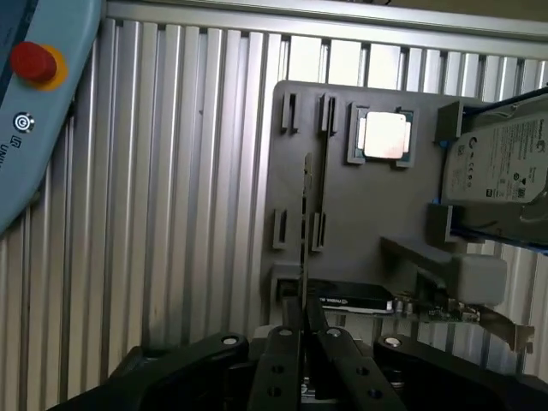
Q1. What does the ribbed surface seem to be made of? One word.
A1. Metal

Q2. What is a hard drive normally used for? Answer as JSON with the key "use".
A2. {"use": "storing data"}

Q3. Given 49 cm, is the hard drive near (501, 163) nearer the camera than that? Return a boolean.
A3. True

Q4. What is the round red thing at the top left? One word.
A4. Button

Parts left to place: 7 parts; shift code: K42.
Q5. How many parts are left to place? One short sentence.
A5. There are 7 parts left to place.

